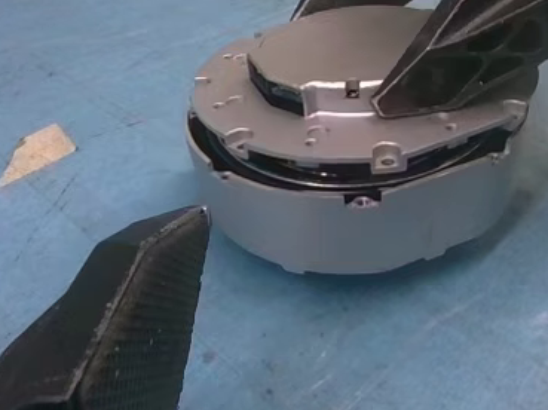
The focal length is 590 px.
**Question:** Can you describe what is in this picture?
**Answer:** A round, silver-grey metal part with screw holes around its rim sits on a scuffed blue surface. Black gripper fingers reach in from the lower left and the upper right. A tan patch shows on the surface at the left.

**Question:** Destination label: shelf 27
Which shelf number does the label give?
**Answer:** Shelf 27

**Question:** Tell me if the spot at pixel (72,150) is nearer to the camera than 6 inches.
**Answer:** nope

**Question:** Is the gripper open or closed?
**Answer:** The gripper is open, with its fingers spread apart.

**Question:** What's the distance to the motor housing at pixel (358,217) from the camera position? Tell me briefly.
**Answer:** 5.1 inches.

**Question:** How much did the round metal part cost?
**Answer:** I can't tell its price from the photo.

